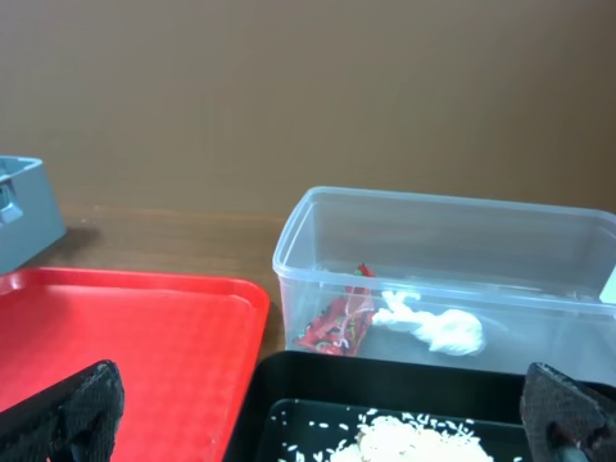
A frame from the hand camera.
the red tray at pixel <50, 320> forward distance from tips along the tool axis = 248 millimeters
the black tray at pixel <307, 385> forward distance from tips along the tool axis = 167 millimeters
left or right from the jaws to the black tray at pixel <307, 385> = left
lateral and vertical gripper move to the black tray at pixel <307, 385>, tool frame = 12 millimeters left / 168 millimeters down
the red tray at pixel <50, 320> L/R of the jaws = left
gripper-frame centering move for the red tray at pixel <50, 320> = 259 millimeters left / 170 millimeters down
